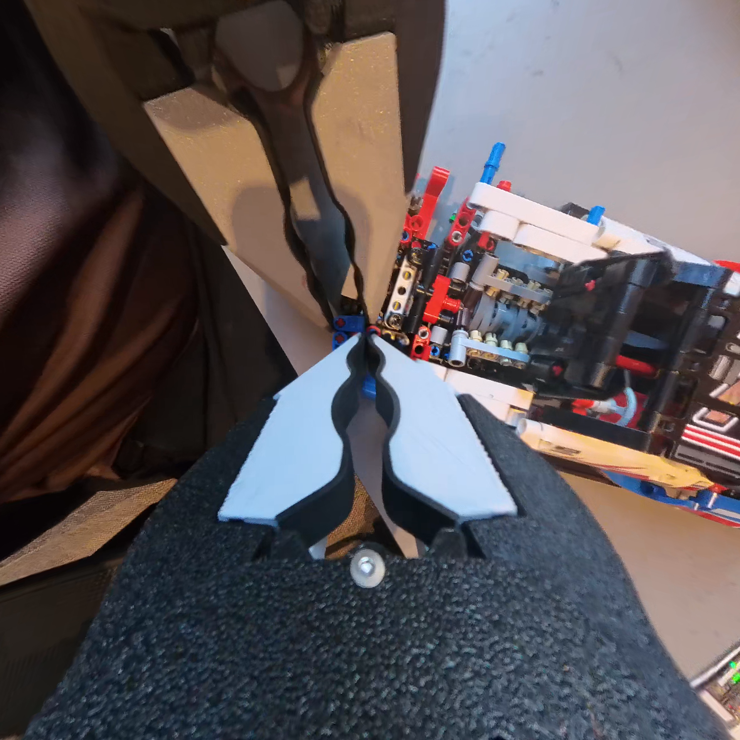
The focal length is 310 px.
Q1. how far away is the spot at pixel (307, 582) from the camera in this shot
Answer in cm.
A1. About 5.0 cm

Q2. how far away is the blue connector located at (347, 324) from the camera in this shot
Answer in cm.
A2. About 14.8 cm

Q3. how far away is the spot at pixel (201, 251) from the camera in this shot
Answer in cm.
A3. About 25.0 cm

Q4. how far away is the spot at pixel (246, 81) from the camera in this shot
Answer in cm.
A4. About 9.7 cm

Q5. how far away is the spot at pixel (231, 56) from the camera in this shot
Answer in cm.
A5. About 9.0 cm

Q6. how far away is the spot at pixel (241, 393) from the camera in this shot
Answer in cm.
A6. About 26.8 cm

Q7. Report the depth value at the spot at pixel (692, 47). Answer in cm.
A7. About 16.1 cm

